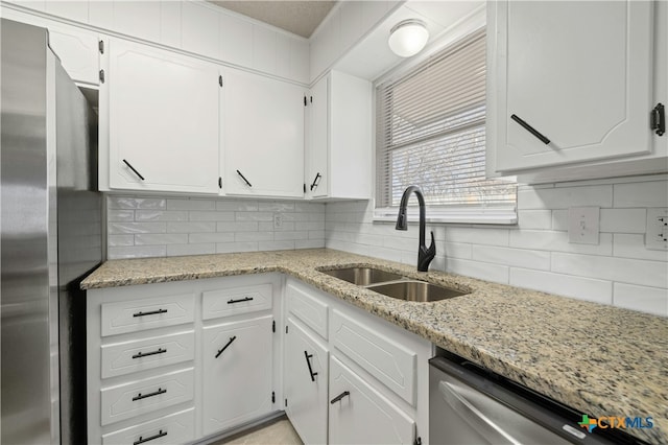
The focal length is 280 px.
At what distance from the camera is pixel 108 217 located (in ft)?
5.86

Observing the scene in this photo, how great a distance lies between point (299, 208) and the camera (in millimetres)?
2449

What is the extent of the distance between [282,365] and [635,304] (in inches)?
62.4

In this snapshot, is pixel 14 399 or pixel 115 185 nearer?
pixel 14 399

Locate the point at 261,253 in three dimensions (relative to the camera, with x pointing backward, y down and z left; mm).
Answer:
(-2207, 238, 562)

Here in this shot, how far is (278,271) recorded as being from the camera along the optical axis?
164 centimetres

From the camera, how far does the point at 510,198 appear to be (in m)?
1.26

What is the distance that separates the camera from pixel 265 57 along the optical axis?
2.00m

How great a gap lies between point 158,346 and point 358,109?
1.85 m

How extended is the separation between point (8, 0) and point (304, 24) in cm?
152

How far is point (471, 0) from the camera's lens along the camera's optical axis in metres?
1.29

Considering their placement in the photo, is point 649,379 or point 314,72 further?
point 314,72

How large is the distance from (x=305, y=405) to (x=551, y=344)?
1.20 meters

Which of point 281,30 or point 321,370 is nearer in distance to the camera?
point 321,370

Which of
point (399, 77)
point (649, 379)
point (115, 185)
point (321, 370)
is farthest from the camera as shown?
point (399, 77)

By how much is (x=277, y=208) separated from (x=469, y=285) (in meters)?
1.60

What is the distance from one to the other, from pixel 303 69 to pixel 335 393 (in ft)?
6.93

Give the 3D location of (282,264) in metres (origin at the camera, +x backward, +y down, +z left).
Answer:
(-1.65, 0.24, 0.30)

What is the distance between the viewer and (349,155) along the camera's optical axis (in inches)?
78.0

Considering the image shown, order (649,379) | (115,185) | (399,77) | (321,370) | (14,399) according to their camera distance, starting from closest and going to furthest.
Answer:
(649,379)
(14,399)
(321,370)
(115,185)
(399,77)

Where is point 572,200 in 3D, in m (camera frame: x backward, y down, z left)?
(-1.02, -0.08, -0.85)

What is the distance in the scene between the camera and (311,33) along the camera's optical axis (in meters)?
2.12

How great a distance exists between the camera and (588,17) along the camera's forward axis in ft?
2.33
